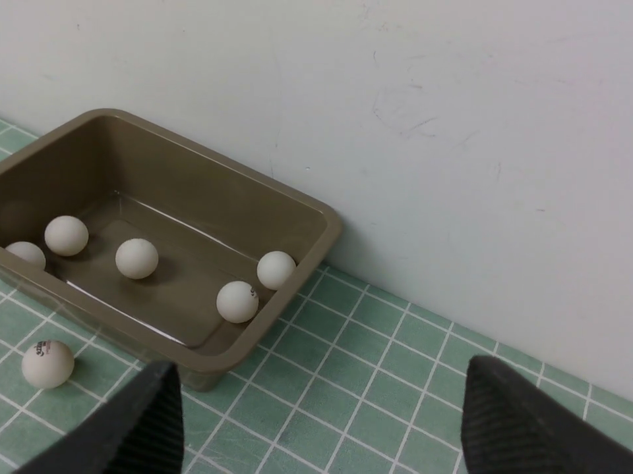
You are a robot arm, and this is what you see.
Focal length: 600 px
Operator: For this image, determine the depth of point (111, 386). Give it in metres.
Robot: 0.50 m
Operator: Of point (72, 99) and point (177, 47), which is a longer way from the camera?
Robot: point (72, 99)
Operator: Give the depth of point (370, 143) relative to the camera. Give it in metres.
Robot: 0.54 m
Operator: what depth is point (227, 241) at
Give it in metres.
Robot: 0.65 m
